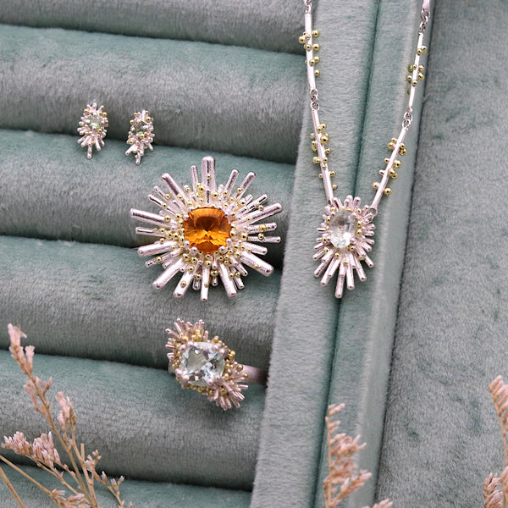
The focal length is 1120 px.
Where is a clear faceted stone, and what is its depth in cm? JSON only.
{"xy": [201, 363], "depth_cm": 23.3}
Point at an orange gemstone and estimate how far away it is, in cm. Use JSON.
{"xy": [207, 229], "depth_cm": 24.2}
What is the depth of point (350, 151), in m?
0.239
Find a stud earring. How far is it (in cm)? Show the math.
Pixel: (92, 128)
Edges: (89, 157), (96, 102)
Apparent span = √((96 - 89)² + (157 - 102)²) = 55 px
Real span ≈ 1.3 cm
Depth = focal length · real span / apparent span = 1120 · 1.3 / 55 = 26.5 cm
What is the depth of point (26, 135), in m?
0.266
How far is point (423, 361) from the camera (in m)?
0.249
